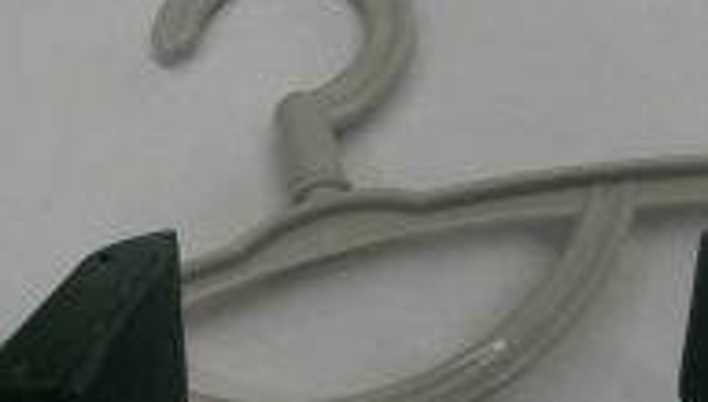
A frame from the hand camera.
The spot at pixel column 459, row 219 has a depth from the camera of 6.7 in.
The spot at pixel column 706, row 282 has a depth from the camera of 3.8 in.
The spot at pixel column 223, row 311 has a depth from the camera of 6.9 in.
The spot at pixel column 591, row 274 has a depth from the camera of 6.3 in.
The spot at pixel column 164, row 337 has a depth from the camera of 3.5 in.
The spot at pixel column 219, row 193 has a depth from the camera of 7.4 in.
